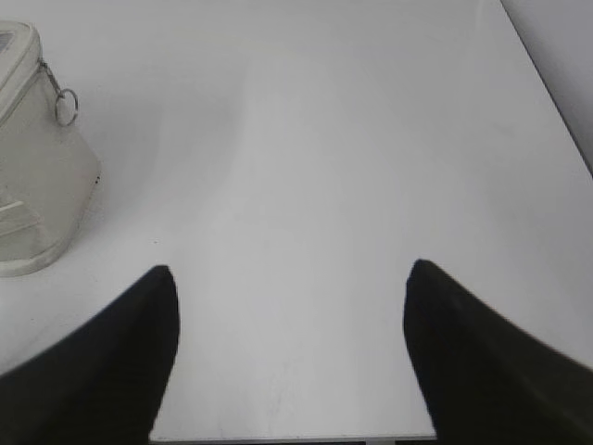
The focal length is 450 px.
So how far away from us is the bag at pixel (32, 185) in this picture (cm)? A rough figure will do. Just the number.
32
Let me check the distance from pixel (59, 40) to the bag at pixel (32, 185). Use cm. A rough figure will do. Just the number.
30
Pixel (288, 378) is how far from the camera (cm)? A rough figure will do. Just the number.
32
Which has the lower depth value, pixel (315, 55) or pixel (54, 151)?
pixel (54, 151)
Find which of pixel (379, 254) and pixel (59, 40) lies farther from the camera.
pixel (59, 40)
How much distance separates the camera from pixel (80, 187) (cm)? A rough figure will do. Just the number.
38
